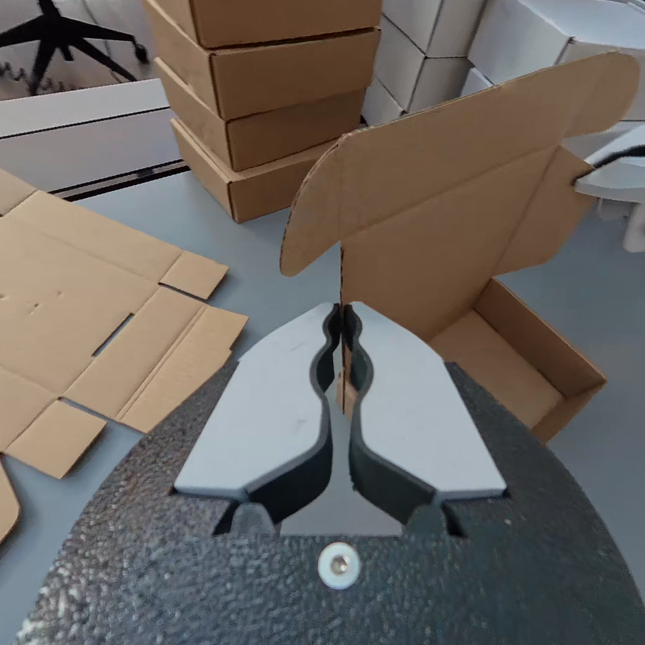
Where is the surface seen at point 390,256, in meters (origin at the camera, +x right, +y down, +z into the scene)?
(0.032, -0.030, 0.153)

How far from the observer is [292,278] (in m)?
0.301

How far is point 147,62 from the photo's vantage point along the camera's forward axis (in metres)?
1.822

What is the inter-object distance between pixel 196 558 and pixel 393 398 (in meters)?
0.050

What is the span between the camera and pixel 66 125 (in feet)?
1.231

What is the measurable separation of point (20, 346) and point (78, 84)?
6.454ft

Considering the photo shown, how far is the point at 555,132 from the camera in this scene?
0.529 feet

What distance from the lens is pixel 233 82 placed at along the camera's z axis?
24.9cm

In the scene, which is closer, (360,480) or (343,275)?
(360,480)

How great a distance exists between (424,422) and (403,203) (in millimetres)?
94

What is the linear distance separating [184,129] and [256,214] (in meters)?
0.098

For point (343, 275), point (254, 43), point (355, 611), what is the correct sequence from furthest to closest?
1. point (254, 43)
2. point (343, 275)
3. point (355, 611)

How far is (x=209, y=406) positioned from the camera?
81 millimetres

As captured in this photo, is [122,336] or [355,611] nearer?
[355,611]

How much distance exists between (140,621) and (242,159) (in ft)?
1.021

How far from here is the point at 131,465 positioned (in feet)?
0.224

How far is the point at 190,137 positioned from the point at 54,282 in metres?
0.168

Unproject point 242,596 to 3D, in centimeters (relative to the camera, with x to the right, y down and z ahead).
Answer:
(-1.1, 3.7, 4.5)

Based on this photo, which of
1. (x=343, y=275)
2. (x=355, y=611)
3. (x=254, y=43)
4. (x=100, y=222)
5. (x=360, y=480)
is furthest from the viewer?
(x=100, y=222)

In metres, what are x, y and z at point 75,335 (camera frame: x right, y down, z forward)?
(-0.173, 0.010, 0.249)

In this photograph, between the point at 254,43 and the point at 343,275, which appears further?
the point at 254,43

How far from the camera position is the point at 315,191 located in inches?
4.26

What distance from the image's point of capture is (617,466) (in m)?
0.236
